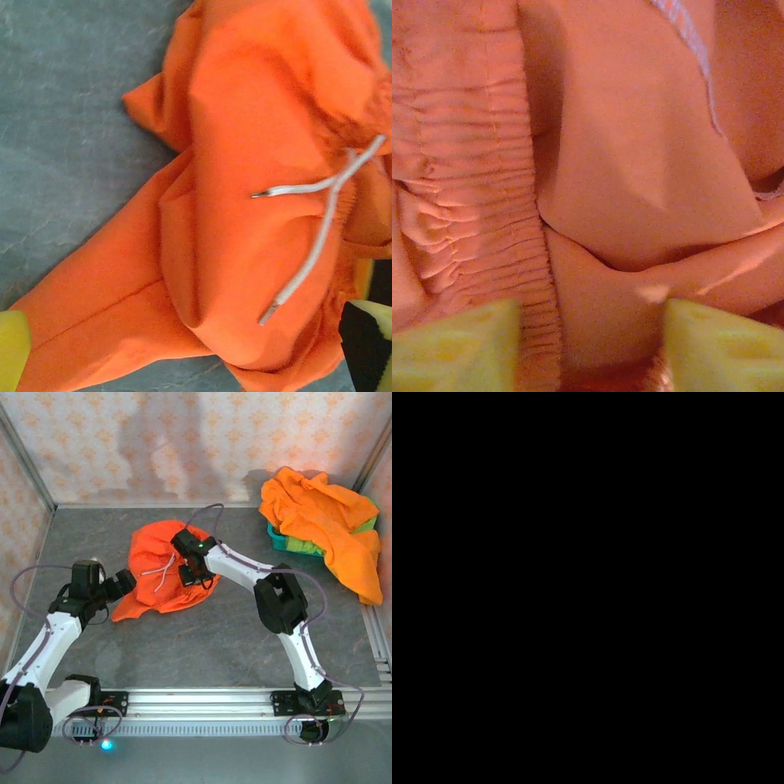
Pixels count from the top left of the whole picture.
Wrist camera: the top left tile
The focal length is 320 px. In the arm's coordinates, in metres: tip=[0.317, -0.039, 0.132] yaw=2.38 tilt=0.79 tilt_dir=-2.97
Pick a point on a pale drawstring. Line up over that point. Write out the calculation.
Pale drawstring: at (327, 219)
Going straight down, the gripper lands at: (92, 286)
Error right in the picture: about 0.146 m
Error up in the picture: about 0.038 m
Picture right, in the arm's axes = (cos(yaw), sin(yaw)) = (cos(2.38), sin(2.38)) = (-0.724, 0.690)
Picture up, in the arm's axes = (-sin(yaw), cos(yaw)) = (-0.690, -0.724)
Move = error right * picture right + error up * picture up = 0.146 * (-0.724, 0.690) + 0.038 * (-0.690, -0.724) = (-0.132, 0.073) m
Target = tip + move = (0.317, -0.039) + (-0.132, 0.073) = (0.185, 0.034) m
Length of the move = sqrt((-0.132)^2 + 0.073^2) = 0.151 m
Already lined up (within 0.02 m)? 0.151 >= 0.02, so no
